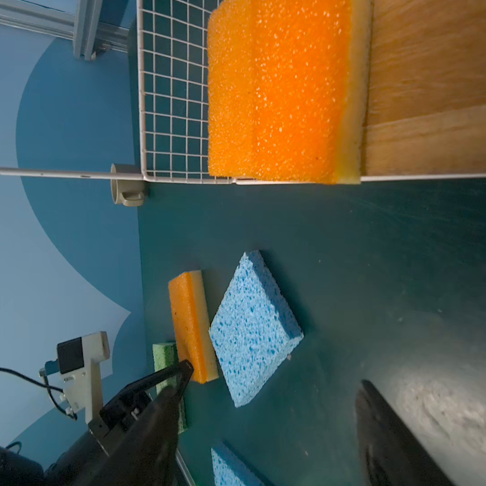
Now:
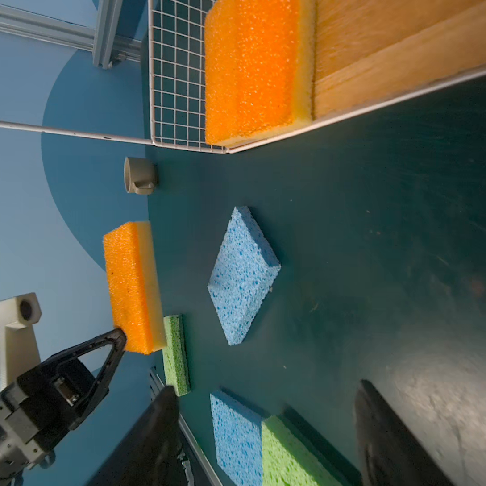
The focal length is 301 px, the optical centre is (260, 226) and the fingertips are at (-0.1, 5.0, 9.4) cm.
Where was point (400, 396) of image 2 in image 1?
out of view
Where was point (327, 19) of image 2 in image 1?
[389, 43]
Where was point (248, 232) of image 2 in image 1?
[261, 288]
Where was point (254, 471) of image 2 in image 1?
out of view
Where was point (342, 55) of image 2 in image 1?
[415, 97]
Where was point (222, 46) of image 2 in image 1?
[231, 59]
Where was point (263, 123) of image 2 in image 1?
[292, 174]
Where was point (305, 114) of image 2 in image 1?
[353, 170]
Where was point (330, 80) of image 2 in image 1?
[391, 129]
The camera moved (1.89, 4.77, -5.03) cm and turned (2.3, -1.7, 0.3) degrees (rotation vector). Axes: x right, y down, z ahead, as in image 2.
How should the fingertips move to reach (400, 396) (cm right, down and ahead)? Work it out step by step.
In image 1: out of view, so can't triangulate
Depth by eye: about 16.8 cm
Right of the camera: about 7.8 cm
Down from the camera: about 8.9 cm
From the fingertips = (right, down, depth) - fingertips = (7.8, 8.9, 16.8) - (-0.1, 5.0, 9.4) = (7.9, 3.9, 7.4) cm
Between the fingers? no
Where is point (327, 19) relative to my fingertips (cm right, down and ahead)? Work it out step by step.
In image 1: (389, 43)
Lens distortion: small
With the camera's turn undone = (389, 43) rotated by (-2.3, 1.7, -0.3) degrees = (396, 56)
Parallax in x = 396 - 327 = 69 px
Pixels from centre = 396 - 260 = 136 px
Depth = (focal length * move right - pixels from centre * move ahead) / parallax = (301 * 1.89 - 136 * (-5.03)) / 69 = (568.89 - (-684.08)) / 69 = 1252.97 / 69 = 18.2 cm
Right of the camera: about 4.0 cm
Down from the camera: about -11.7 cm
From the fingertips = (right, down, depth) - fingertips = (4.0, -11.7, 18.2) - (-0.1, 5.0, 9.4) = (4.1, -16.7, 8.8) cm
Between the fingers? no
